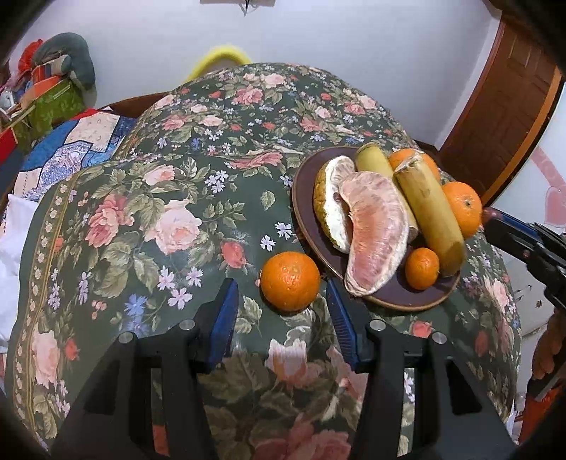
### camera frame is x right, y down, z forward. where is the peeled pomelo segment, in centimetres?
6.2, 0.2, 13.9

